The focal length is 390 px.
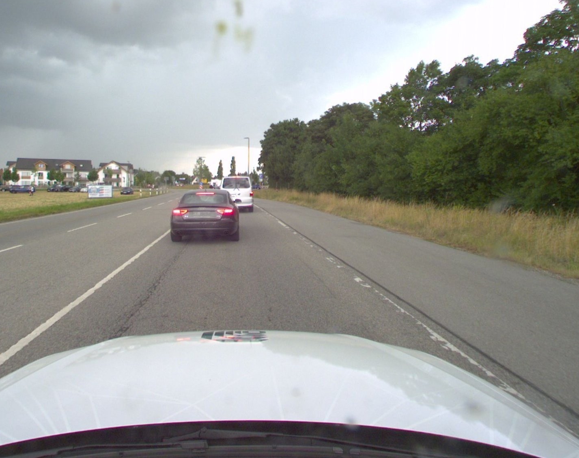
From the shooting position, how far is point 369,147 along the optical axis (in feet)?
99.3

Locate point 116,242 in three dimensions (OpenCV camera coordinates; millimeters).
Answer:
(-4669, 374, 10071)

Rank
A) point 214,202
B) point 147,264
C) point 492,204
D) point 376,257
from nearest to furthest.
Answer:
point 147,264, point 376,257, point 214,202, point 492,204

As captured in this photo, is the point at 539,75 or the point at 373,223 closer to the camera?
the point at 539,75

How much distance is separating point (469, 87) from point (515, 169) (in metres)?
20.8

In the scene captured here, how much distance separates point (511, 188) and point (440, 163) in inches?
132

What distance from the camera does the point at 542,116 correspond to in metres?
15.2

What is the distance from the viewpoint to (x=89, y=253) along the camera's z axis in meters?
8.51

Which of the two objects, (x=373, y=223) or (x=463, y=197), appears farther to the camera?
(x=463, y=197)

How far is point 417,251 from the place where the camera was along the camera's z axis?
32.7 feet

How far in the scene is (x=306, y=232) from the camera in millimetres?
12812

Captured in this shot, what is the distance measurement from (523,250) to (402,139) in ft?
55.9

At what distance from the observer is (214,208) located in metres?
9.63

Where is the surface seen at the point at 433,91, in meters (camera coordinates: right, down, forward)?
(12.97, -12.57, 37.58)

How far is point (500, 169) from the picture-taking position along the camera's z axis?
68.6 ft

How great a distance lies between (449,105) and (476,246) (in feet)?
96.9

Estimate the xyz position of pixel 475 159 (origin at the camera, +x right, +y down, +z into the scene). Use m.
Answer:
(9.53, -3.70, 22.23)

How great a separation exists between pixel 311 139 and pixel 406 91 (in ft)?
62.5

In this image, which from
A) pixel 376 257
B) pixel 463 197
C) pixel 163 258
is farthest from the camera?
pixel 463 197

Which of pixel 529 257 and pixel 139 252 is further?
pixel 529 257

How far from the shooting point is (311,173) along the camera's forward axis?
1776 inches

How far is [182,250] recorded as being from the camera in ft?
30.0

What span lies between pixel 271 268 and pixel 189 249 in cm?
278
